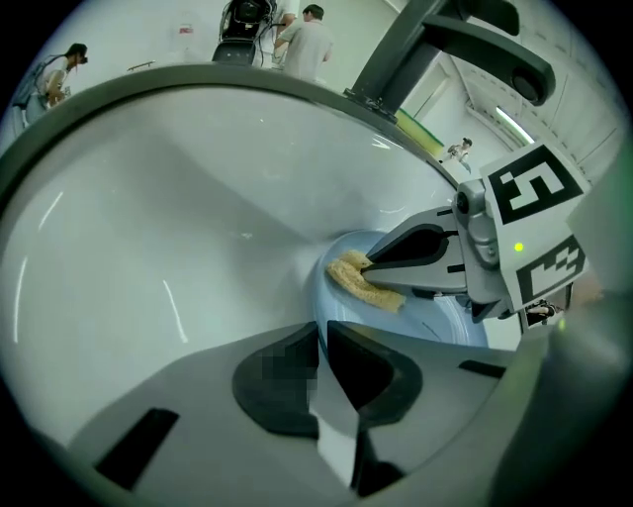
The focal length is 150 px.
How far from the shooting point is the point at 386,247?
15.3 cm

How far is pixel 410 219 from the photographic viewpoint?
5.74 inches

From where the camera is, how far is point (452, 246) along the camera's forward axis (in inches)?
4.15

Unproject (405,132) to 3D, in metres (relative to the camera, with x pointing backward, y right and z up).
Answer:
(-0.162, 0.125, 0.171)

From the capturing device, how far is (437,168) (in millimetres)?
192

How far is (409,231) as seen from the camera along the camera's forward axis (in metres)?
0.139

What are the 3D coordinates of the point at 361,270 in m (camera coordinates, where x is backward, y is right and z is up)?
(-0.156, 0.047, -0.021)

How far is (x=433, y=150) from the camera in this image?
0.518 feet

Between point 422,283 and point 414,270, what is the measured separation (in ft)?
0.045

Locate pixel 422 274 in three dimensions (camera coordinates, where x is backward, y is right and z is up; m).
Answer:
(-0.113, 0.091, -0.021)

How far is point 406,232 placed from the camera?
142 millimetres

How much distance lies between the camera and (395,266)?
0.436 feet

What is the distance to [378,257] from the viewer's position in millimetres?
156
